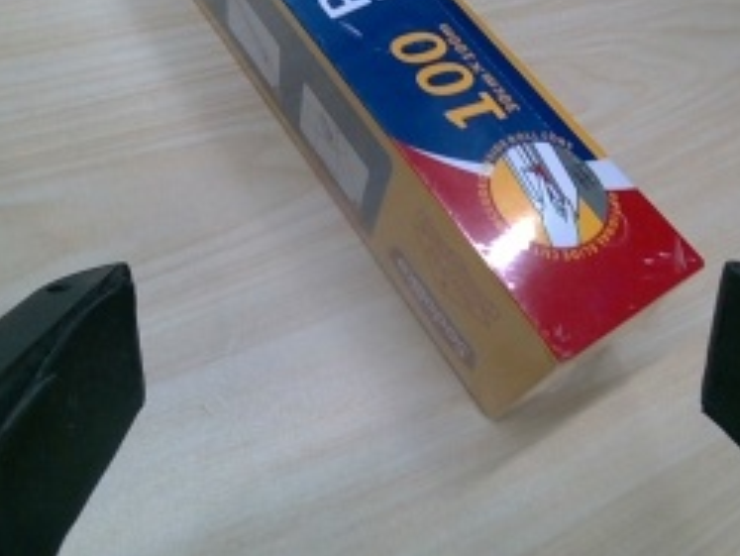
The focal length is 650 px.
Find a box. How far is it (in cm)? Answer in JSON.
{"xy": [524, 245], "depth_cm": 15.5}
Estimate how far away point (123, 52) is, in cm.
23.2
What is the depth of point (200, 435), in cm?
17.3
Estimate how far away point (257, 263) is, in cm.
20.0
